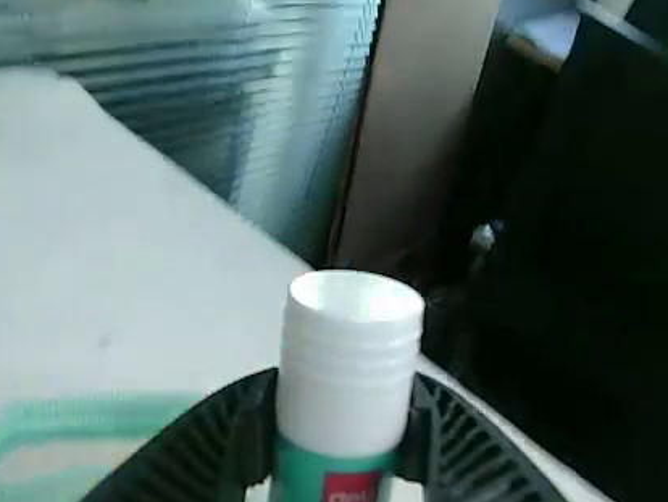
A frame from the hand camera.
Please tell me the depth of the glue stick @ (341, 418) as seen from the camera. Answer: ~119mm
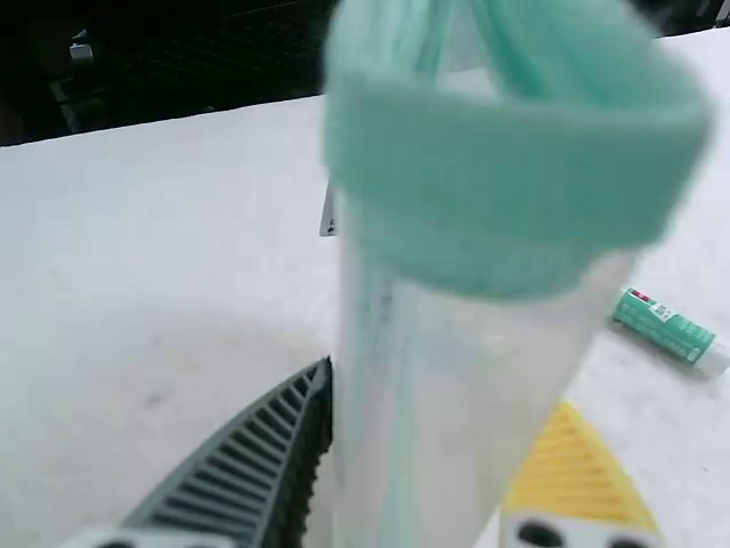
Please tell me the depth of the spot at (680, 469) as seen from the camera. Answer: ~239mm
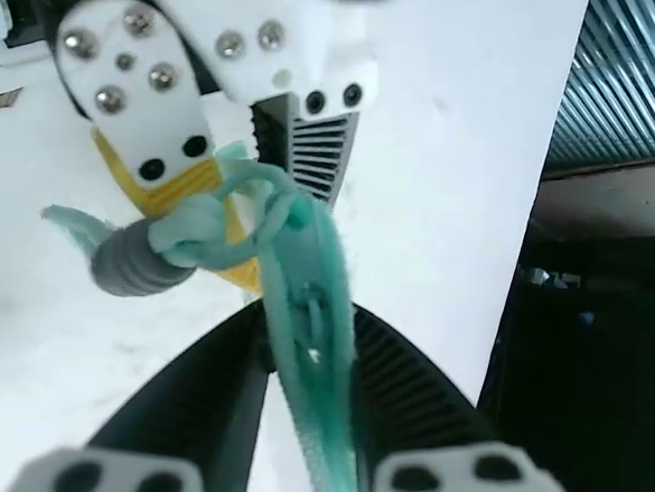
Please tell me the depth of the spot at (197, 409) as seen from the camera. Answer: ~95mm
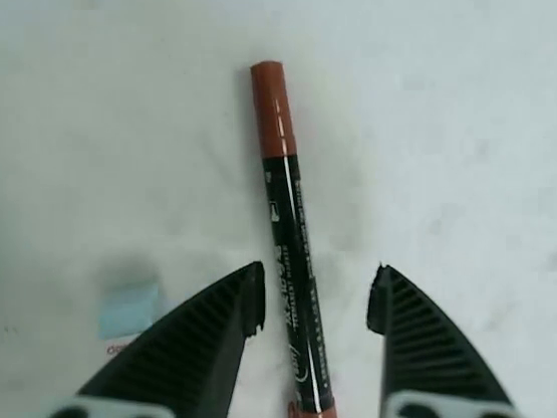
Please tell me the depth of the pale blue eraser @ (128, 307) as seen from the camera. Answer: ~147mm
